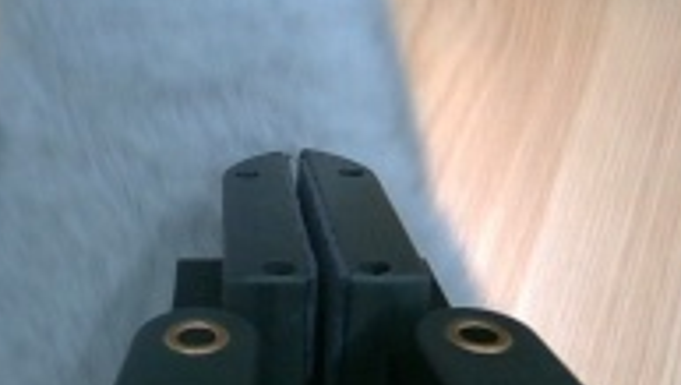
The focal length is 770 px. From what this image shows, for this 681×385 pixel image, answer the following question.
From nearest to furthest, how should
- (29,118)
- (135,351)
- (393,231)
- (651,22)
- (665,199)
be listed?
(135,351)
(393,231)
(29,118)
(665,199)
(651,22)

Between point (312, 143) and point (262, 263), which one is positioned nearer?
point (262, 263)

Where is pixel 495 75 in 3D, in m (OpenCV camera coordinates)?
(0.032, -0.024, 0.169)

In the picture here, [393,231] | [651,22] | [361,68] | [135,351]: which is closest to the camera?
[135,351]

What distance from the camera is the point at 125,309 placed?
0.340 ft

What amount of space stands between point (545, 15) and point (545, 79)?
0.056 ft

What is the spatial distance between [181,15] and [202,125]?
2.1 cm

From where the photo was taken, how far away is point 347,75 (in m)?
0.136

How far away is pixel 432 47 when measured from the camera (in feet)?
0.549

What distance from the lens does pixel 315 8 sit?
13.6cm

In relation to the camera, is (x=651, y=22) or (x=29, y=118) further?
(x=651, y=22)

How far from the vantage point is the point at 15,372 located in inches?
3.83

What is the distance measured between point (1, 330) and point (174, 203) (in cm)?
3.1

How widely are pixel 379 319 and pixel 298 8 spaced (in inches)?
2.83

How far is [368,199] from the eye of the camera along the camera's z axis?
9.9 cm

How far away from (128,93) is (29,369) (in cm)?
4.6

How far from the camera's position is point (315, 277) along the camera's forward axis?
8.0 cm

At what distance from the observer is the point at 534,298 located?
5.89 inches

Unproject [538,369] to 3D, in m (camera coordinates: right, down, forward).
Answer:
(0.017, 0.016, 0.069)

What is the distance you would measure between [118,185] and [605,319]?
96 millimetres

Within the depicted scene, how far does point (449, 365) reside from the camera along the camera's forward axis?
6.8 cm

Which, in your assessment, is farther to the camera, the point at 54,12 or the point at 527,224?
the point at 527,224

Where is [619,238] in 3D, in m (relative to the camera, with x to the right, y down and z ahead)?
(0.055, 0.009, 0.161)
